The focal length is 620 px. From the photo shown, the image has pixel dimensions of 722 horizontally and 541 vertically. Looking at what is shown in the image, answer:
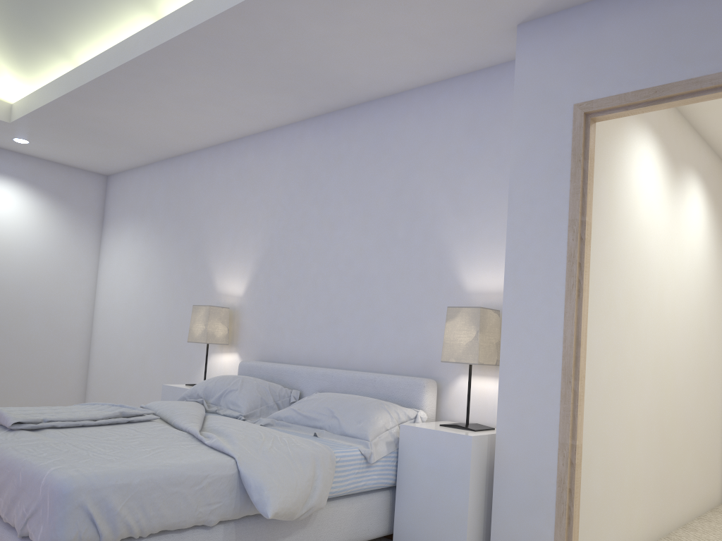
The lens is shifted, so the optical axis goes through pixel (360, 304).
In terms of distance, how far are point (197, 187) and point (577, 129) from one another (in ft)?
11.1

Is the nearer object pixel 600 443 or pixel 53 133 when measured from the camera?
pixel 600 443

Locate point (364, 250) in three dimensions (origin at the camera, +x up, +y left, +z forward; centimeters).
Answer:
(33, -2, 382)

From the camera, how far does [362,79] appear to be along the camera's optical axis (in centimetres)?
362

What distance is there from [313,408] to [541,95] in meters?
1.87

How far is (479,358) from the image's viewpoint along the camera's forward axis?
2.91 meters

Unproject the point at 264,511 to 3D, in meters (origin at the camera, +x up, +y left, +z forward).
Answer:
(-0.73, 0.34, 2.19)

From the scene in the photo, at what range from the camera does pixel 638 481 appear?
3232 millimetres

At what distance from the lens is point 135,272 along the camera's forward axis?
5691 millimetres

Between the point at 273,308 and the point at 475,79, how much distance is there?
1993 mm

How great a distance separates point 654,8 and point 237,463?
2.41 m

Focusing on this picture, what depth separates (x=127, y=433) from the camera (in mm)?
2615

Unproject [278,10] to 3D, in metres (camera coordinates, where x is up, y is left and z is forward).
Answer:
(1.38, 0.39, 2.93)

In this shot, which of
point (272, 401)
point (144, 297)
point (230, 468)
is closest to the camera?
point (230, 468)

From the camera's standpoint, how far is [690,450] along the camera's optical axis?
3.96 metres

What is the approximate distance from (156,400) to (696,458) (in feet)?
13.4

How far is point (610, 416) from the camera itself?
294cm

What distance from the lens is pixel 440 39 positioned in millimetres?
3098

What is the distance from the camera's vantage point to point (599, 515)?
2.84 metres

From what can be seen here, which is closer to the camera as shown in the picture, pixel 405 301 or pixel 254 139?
pixel 405 301

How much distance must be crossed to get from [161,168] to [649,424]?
173 inches

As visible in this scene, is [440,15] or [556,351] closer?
[556,351]

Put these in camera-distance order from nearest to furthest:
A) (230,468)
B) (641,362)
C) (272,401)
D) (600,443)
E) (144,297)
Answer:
(230,468) → (600,443) → (641,362) → (272,401) → (144,297)
